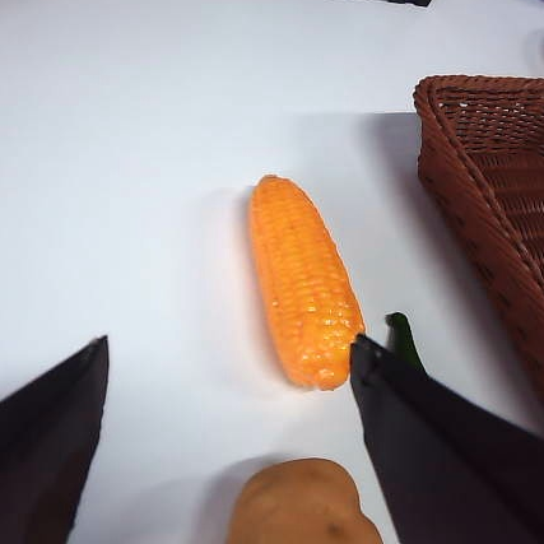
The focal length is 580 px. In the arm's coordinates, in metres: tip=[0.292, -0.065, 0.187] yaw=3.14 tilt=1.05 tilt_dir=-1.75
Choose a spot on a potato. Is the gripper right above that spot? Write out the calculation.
Potato: at (305, 507)
Going straight down, the gripper lands at: (127, 523)
Offset right in the picture ~ 0.064 m
Offset up in the picture ~ -0.002 m
Picture right, in the arm's axes = (cos(yaw), sin(yaw)) = (cos(3.14), sin(3.14)) = (-1.000, 0.002)
Picture up, in the arm's axes = (-sin(yaw), cos(yaw)) = (-0.002, -1.000)
Move = offset right * picture right + offset up * picture up = 0.064 * (-1.000, 0.002) + (-0.002) * (-0.002, -1.000) = (-0.064, 0.002) m
Goal = tip + move = (0.292, -0.065) + (-0.064, 0.002) = (0.228, -0.063) m
Length of the move = sqrt((-0.064)**2 + 0.002**2) = 0.064 m
Lined up (within 0.02 m)? 0.064 >= 0.02, so no
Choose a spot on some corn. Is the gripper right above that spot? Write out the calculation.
Corn: at (305, 278)
Going straight down, the gripper lands at: (127, 523)
Offset right in the picture ~ 0.075 m
Offset up in the picture ~ 0.111 m
Picture right, in the arm's axes = (cos(yaw), sin(yaw)) = (cos(3.14), sin(3.14)) = (-1.000, 0.002)
Picture up, in the arm's axes = (-sin(yaw), cos(yaw)) = (-0.002, -1.000)
Move = offset right * picture right + offset up * picture up = 0.075 * (-1.000, 0.002) + 0.111 * (-0.002, -1.000) = (-0.075, -0.111) m
Goal = tip + move = (0.292, -0.065) + (-0.075, -0.111) = (0.217, -0.176) m
Length of the move = sqrt((-0.075)**2 + (-0.111)**2) = 0.134 m
Lined up (within 0.02 m)? 0.134 >= 0.02, so no
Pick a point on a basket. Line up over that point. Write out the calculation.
Basket: at (542, 227)
Going straight down, the gripper lands at: (127, 523)
Offset right in the picture ~ 0.281 m
Offset up in the picture ~ 0.210 m
Picture right, in the arm's axes = (cos(yaw), sin(yaw)) = (cos(3.14), sin(3.14)) = (-1.000, 0.002)
Picture up, in the arm's axes = (-sin(yaw), cos(yaw)) = (-0.002, -1.000)
Move = offset right * picture right + offset up * picture up = 0.281 * (-1.000, 0.002) + 0.210 * (-0.002, -1.000) = (-0.281, -0.209) m
Goal = tip + move = (0.292, -0.065) + (-0.281, -0.209) = (0.011, -0.274) m
Length of the move = sqrt((-0.281)**2 + (-0.209)**2) = 0.350 m
Lined up before moving (within 0.02 m)? 0.350 >= 0.02, so no
